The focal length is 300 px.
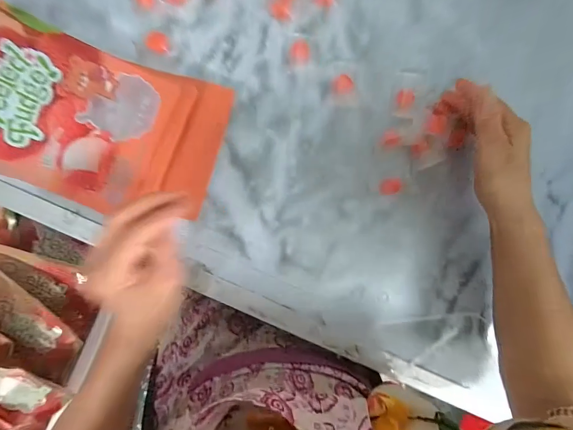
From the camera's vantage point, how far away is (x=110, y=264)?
213 millimetres

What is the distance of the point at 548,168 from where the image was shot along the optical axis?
1.244ft

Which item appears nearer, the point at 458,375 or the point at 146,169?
the point at 146,169

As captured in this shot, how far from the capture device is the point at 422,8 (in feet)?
1.27

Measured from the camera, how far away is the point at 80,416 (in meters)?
0.26

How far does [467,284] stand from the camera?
372 mm

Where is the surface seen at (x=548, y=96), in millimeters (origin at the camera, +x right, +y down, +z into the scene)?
(337, -153, 387)

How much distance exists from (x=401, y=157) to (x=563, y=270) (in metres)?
0.26

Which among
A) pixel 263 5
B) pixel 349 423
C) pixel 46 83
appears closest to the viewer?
pixel 349 423

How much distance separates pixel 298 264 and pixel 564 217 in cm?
34.2

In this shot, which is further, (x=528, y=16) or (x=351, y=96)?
(x=528, y=16)

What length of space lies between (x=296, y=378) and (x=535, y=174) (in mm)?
389

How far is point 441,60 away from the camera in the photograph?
0.39m

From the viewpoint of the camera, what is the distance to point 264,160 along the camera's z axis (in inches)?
14.17

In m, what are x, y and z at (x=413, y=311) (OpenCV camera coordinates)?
(0.154, 0.116, 0.363)

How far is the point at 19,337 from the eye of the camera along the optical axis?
0.42m

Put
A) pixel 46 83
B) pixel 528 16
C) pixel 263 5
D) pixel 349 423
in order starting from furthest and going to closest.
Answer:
pixel 528 16 > pixel 263 5 > pixel 46 83 > pixel 349 423

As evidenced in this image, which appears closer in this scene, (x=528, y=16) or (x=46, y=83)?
(x=46, y=83)

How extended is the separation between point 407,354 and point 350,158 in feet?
0.81

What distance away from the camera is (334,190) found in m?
0.36

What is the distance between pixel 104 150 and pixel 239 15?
8.73 inches

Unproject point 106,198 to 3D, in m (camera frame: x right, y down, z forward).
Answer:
(-0.191, -0.018, 0.318)

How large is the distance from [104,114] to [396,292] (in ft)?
1.28
